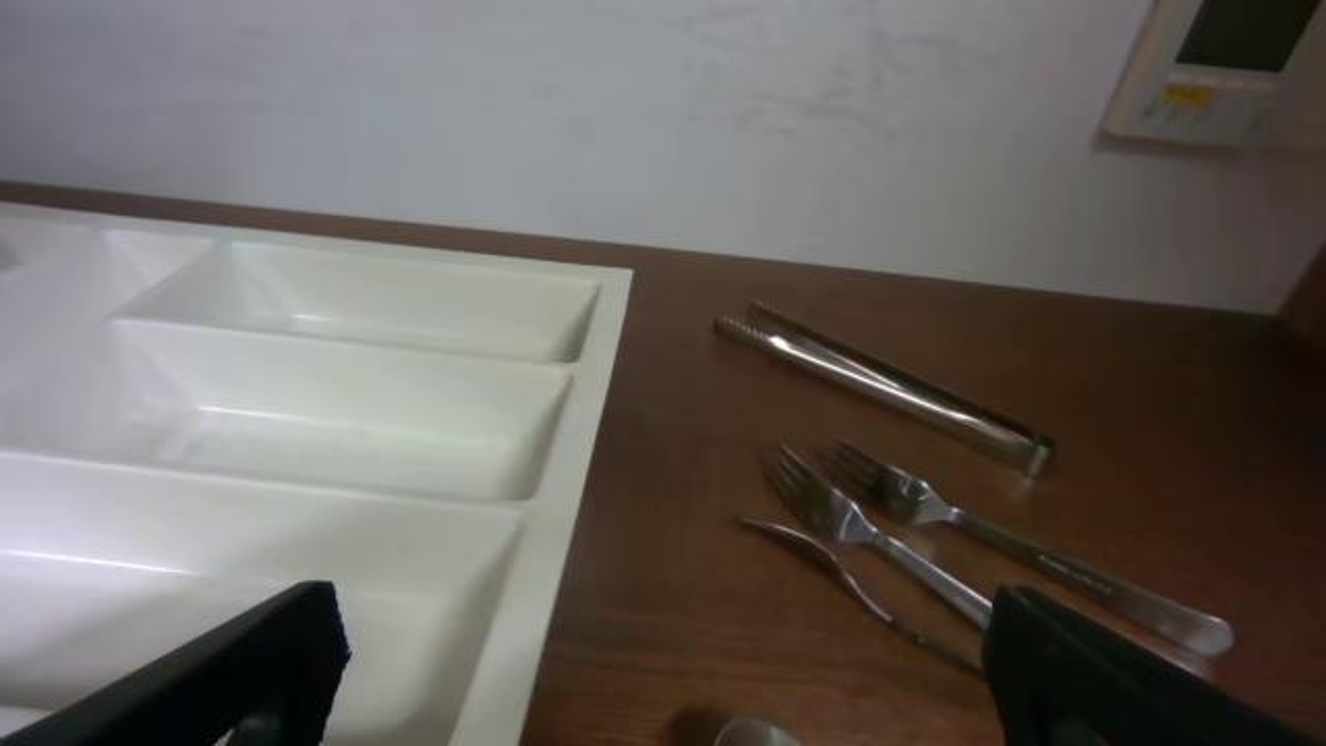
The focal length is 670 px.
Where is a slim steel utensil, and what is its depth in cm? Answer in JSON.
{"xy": [771, 332], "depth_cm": 48.2}
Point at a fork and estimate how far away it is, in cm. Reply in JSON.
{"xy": [904, 496], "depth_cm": 34.1}
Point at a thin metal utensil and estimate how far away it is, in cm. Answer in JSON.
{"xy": [813, 550], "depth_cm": 31.5}
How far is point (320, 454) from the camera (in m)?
0.34
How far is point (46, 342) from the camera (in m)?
0.38
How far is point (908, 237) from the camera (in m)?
0.60
